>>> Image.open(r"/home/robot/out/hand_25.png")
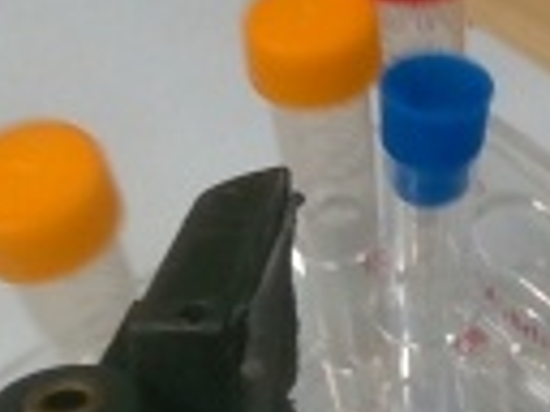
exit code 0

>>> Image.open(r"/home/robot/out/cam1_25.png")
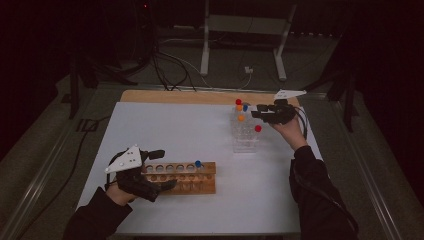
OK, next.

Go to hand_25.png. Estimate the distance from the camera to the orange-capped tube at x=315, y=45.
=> Around 0.136 meters.
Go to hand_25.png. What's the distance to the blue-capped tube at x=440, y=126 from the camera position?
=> Around 0.129 meters.
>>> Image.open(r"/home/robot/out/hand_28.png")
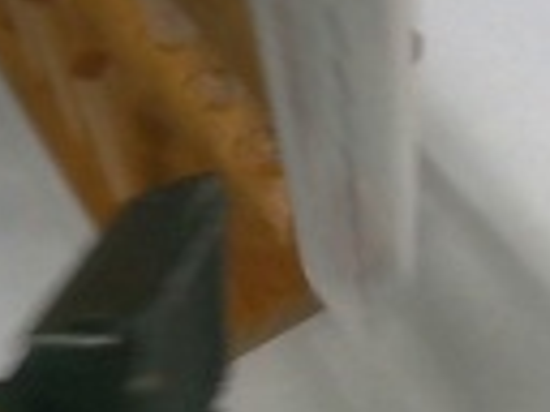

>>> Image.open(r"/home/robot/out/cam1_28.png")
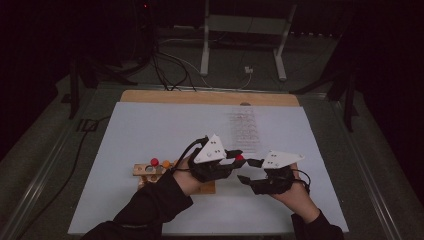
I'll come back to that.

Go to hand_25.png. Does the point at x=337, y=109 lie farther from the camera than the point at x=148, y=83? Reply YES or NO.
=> NO.
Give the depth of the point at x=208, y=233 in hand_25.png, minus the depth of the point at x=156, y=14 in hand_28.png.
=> -0.202 meters.
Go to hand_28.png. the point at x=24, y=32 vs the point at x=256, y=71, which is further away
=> The point at x=24, y=32.
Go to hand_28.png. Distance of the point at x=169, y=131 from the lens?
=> Around 0.274 meters.
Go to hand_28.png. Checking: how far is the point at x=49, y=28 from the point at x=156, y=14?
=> Around 0.070 meters.
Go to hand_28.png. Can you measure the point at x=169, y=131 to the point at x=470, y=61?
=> Around 0.104 meters.
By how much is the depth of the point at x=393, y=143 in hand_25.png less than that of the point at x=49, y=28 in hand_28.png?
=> 0.092 meters.
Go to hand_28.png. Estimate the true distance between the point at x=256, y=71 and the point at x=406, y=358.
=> Around 0.093 meters.
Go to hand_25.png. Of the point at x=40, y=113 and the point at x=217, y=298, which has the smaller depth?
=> The point at x=217, y=298.
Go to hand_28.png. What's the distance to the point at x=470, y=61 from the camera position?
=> Around 0.306 meters.
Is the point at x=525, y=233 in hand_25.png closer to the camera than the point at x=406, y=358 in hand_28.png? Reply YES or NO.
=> YES.
